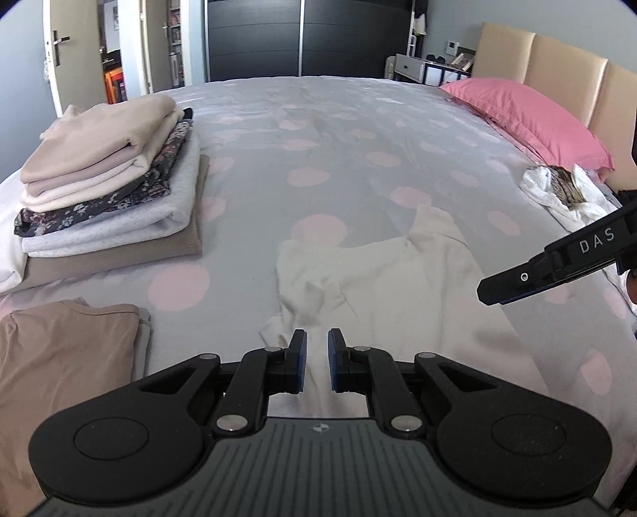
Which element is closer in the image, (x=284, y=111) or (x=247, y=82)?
(x=284, y=111)

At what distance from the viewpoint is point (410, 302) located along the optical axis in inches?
10.40

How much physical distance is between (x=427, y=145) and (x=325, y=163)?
0.305 meters

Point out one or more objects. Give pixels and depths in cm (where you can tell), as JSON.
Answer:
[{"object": "crumpled white garment", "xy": [540, 181], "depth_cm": 53.4}, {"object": "cream turtleneck sweater", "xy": [382, 286], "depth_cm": 27.9}, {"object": "pink pillow", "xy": [530, 115], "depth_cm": 77.3}, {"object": "folded tan garment", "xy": [60, 358]}]

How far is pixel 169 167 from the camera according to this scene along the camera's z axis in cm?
30.2

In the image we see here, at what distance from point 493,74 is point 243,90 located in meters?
1.398

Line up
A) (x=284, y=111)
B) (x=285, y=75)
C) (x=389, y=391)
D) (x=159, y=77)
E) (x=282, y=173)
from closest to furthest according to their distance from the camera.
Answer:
(x=389, y=391) → (x=282, y=173) → (x=284, y=111) → (x=285, y=75) → (x=159, y=77)

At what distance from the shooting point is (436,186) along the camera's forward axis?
0.511 meters

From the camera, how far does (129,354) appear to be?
0.674 ft

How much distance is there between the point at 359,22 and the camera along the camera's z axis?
176.1 cm

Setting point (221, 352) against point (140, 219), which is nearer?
point (221, 352)

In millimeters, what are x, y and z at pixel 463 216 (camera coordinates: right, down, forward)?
(236, -82, 446)

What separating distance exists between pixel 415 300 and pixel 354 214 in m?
0.189

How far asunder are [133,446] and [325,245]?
32.7cm

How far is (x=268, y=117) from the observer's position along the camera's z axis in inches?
28.57

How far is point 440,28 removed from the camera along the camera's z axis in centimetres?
166.2

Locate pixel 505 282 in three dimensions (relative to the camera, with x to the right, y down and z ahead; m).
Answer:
(0.103, 0.010, 0.141)

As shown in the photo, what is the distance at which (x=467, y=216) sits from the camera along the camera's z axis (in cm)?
44.7
